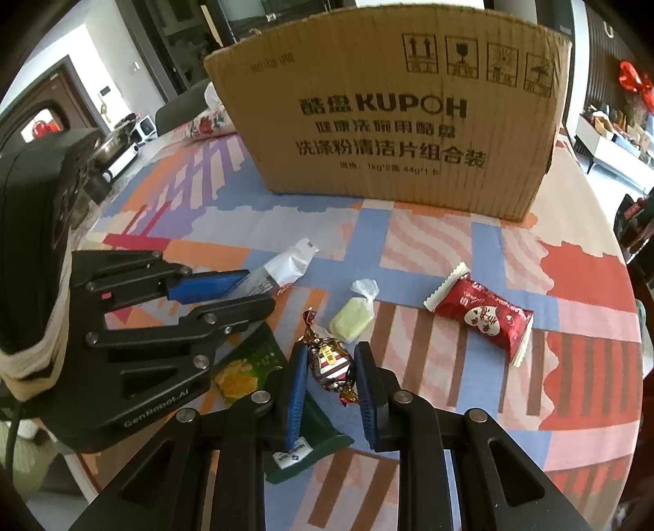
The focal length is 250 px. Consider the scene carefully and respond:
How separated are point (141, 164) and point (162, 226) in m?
0.548

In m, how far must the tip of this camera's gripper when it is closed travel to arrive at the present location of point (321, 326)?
0.024

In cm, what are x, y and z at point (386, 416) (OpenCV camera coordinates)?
(1.7, 4.1, 6.8)

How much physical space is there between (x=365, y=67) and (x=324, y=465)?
0.215 meters

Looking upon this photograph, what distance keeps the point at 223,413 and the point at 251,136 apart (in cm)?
19.1

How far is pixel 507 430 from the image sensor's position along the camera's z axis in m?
0.092

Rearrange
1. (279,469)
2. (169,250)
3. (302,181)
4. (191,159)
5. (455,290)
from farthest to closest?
(191,159) > (169,250) > (302,181) > (455,290) > (279,469)

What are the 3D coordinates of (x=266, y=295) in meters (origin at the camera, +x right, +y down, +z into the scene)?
(-0.039, 0.008, 0.147)

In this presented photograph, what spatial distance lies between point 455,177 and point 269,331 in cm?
16.0

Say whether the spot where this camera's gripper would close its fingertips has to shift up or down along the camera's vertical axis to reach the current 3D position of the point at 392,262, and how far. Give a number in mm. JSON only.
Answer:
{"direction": "up", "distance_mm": 49}

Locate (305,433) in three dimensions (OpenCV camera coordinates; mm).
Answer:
(-13, 75, 109)

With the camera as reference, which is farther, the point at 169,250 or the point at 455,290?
the point at 169,250

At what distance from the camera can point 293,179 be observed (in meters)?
0.206

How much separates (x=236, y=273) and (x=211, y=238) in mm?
97

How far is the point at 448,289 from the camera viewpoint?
0.428ft

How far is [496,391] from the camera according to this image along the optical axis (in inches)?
4.15

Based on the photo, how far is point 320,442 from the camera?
10.5 centimetres

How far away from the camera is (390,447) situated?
0.063 metres

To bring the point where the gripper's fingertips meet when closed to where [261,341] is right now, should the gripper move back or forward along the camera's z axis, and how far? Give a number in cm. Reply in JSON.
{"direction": "forward", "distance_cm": 1.9}

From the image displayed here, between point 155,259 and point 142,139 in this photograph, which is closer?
point 155,259

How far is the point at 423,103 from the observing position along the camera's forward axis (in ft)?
0.355

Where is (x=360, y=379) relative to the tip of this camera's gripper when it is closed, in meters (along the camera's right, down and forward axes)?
(0.010, 0.000, -0.040)

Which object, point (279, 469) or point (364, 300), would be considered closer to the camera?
point (279, 469)

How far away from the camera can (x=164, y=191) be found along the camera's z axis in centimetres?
33.6

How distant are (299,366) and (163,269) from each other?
0.102 m

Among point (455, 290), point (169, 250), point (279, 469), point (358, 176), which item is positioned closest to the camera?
point (279, 469)

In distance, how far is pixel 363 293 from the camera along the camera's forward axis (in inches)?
5.71
